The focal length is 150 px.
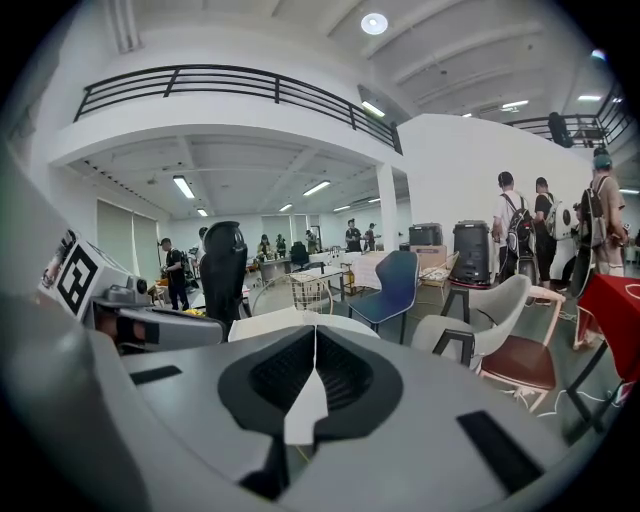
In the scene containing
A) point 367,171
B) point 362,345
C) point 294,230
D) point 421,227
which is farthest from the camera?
point 294,230

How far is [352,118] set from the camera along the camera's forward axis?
2.36 m

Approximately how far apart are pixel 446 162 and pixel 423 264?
2.18m

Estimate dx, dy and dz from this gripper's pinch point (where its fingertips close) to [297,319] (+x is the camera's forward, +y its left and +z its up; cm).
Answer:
(38.3, 6.9, -17.3)

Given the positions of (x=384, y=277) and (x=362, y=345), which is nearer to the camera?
(x=362, y=345)

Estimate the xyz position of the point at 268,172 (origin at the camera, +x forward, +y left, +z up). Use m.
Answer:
(3.110, 1.165, 1.848)

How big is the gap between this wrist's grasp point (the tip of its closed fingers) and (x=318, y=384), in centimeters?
33.1

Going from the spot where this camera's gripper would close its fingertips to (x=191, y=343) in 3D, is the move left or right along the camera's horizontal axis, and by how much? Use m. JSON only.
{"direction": "left", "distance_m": 0.114}

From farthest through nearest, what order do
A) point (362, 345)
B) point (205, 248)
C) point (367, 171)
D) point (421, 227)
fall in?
point (367, 171)
point (421, 227)
point (205, 248)
point (362, 345)

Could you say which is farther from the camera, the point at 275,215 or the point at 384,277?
the point at 275,215

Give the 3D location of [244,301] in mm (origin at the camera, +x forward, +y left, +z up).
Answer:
(1492, 809, -517)

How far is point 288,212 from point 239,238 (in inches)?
175.15

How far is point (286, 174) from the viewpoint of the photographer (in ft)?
10.20

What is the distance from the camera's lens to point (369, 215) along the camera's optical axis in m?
5.69

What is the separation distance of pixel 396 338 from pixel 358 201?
4962 mm

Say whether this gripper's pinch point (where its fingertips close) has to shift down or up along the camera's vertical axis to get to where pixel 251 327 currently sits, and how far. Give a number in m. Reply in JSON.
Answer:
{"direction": "down", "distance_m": 0.200}

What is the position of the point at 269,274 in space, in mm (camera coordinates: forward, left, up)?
(4140, 1421, -594)

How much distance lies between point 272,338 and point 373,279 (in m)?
1.89

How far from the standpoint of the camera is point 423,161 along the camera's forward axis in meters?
2.67

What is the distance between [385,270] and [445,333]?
865 mm

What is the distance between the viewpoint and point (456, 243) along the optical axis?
202.7cm

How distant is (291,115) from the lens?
1559 mm

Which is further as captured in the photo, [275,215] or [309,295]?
[275,215]

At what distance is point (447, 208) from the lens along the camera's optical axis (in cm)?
244.4

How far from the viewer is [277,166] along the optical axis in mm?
2896

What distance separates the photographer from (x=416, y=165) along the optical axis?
285.1 cm

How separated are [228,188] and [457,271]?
5406 millimetres
